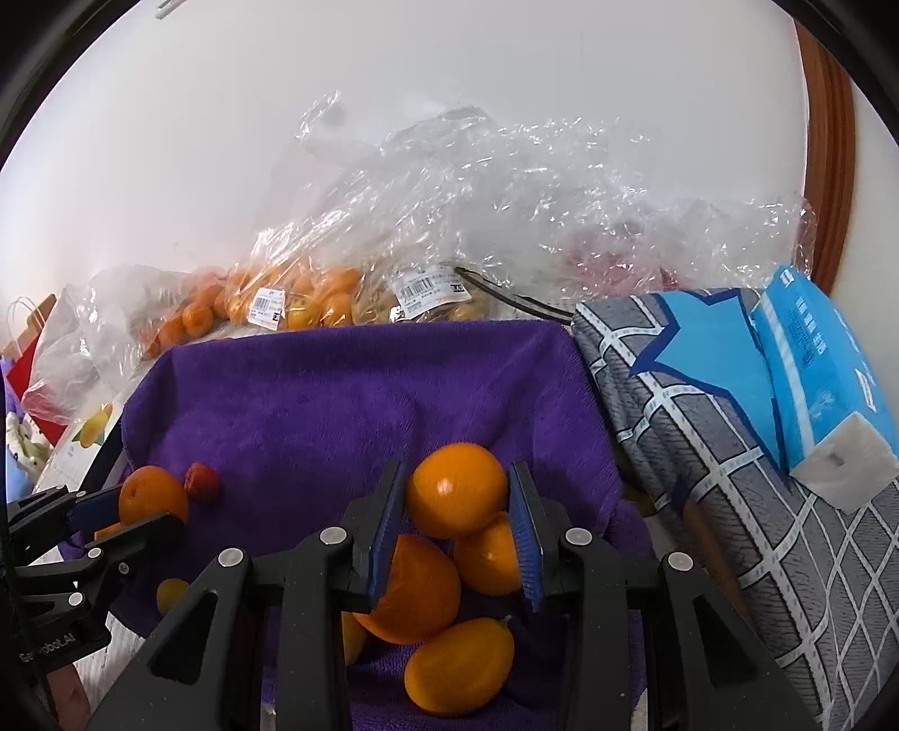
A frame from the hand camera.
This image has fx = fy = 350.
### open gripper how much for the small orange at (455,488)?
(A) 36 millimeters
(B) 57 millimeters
(A) 36 millimeters

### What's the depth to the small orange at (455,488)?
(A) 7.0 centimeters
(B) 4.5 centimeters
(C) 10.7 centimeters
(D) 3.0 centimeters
(C) 10.7 centimeters

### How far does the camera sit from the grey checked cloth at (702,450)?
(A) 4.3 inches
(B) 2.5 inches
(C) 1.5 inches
(A) 4.3 inches

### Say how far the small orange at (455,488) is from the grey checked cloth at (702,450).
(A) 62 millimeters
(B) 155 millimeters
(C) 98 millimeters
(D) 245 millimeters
(C) 98 millimeters

